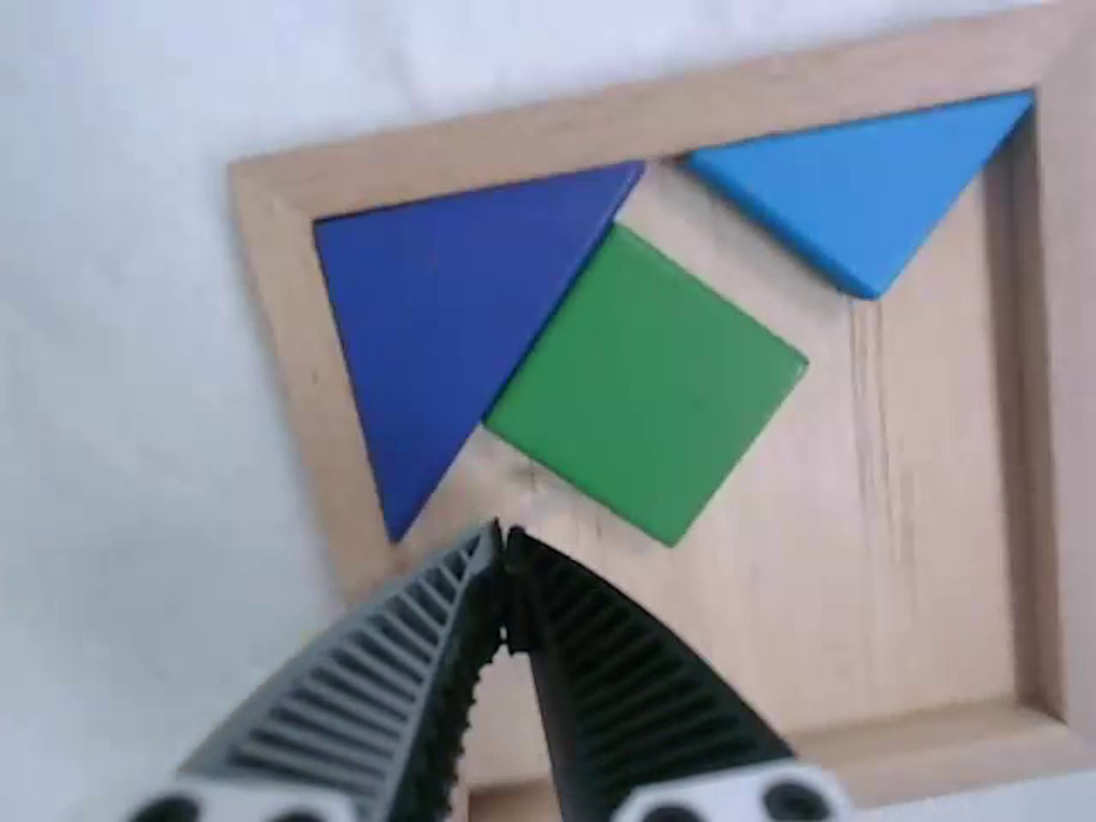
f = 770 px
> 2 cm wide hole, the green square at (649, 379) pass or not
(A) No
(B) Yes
A
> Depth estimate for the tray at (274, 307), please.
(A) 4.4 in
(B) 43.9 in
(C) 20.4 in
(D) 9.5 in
A
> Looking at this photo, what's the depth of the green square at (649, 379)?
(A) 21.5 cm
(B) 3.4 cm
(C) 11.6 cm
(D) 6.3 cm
C
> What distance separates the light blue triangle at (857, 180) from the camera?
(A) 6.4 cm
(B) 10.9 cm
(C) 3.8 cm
B
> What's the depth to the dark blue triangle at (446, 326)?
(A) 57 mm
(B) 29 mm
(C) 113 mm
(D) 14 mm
C
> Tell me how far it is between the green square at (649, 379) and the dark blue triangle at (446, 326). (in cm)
3.1 cm.
